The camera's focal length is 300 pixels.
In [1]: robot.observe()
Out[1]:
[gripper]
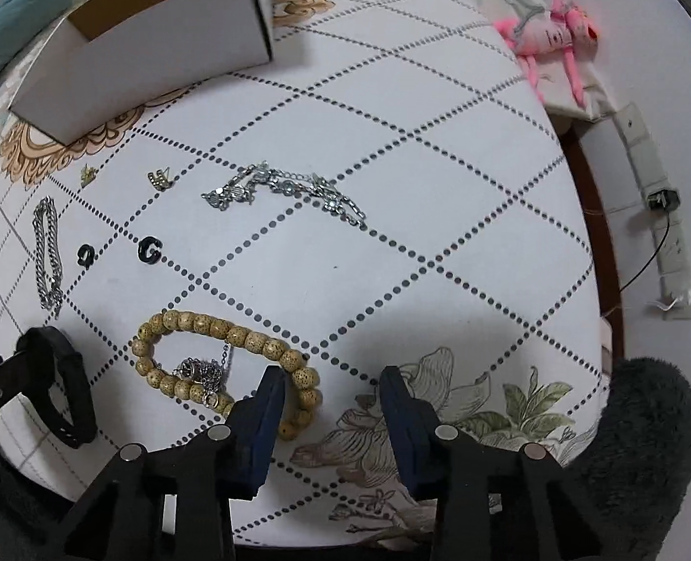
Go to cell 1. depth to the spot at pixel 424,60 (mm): 149
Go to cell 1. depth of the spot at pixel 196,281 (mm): 130
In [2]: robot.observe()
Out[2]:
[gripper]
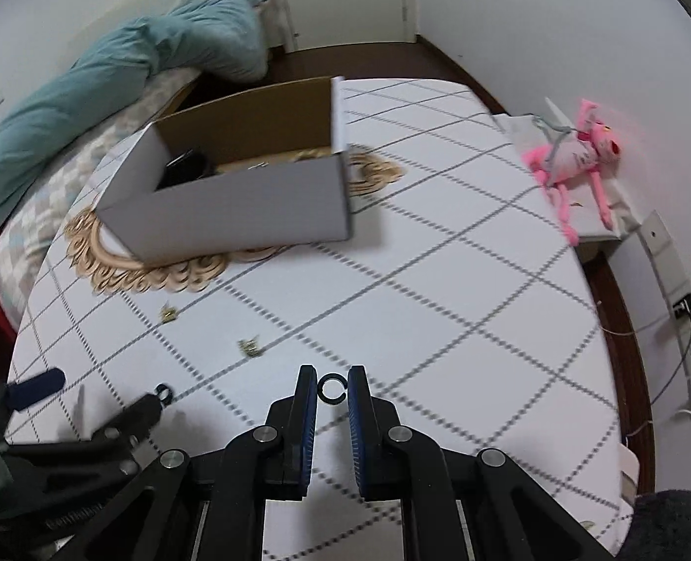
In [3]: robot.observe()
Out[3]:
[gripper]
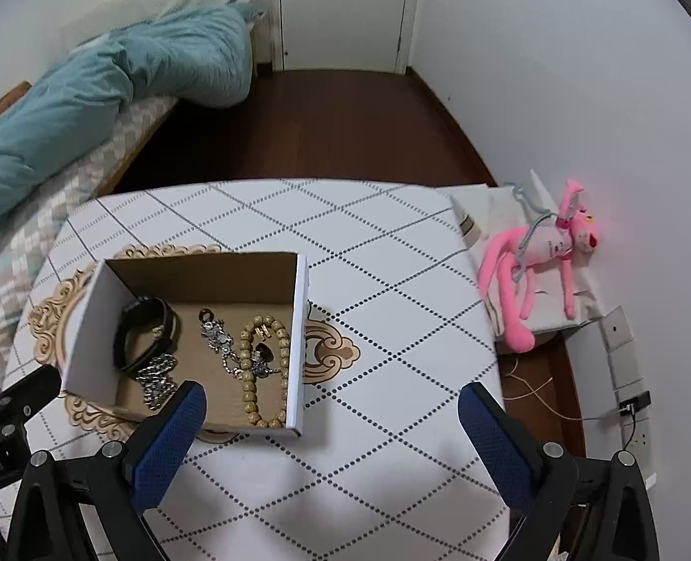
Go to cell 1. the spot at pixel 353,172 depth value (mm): 137
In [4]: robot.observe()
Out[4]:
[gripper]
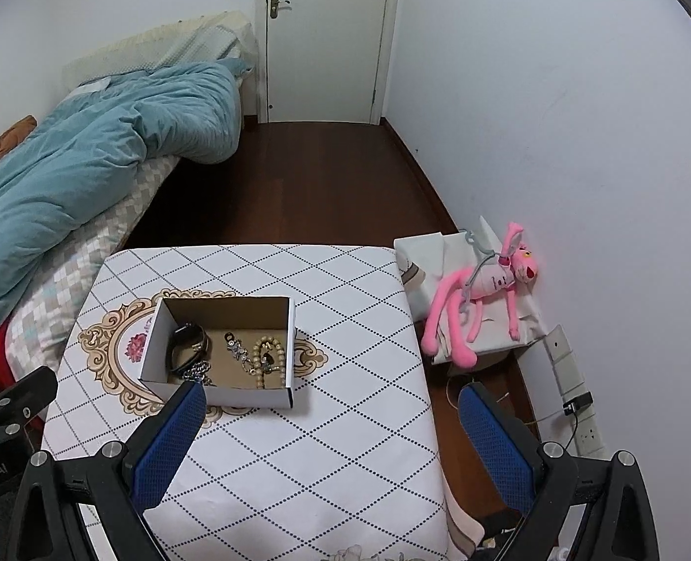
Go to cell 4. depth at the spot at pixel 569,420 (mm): 569
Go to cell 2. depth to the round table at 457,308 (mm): 175
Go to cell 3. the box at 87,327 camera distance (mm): 174
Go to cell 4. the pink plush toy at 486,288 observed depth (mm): 791
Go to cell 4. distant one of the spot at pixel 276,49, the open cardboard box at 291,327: spot at pixel 276,49
